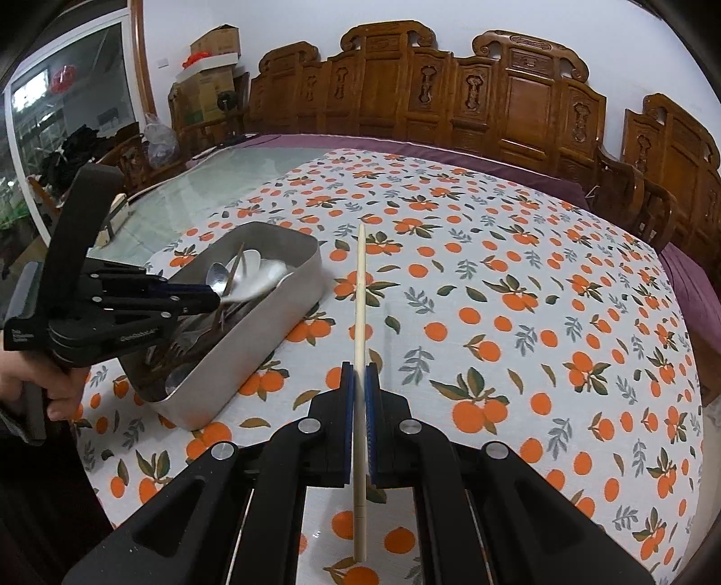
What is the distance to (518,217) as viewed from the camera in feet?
1.26

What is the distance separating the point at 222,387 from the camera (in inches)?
7.41

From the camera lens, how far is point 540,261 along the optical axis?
305 millimetres

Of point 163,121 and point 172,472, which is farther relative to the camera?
point 163,121

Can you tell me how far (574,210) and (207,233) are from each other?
0.70 meters

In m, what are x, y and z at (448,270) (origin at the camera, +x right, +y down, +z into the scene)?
(0.100, -0.038, 0.297)

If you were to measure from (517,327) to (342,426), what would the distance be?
222 mm

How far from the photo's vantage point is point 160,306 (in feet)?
0.50

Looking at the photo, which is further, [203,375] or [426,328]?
[426,328]

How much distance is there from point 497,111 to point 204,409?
4.318ft

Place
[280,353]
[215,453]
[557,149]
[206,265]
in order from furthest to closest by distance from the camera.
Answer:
[557,149] → [206,265] → [280,353] → [215,453]

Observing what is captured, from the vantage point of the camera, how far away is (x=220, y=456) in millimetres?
61

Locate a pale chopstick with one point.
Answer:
(359,288)

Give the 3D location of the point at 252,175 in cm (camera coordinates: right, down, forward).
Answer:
(-25.6, -31.0, 58.3)

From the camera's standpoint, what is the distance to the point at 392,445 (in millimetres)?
74

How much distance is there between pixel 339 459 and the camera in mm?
68

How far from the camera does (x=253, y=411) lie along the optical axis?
0.638 feet

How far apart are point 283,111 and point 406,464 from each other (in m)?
1.90
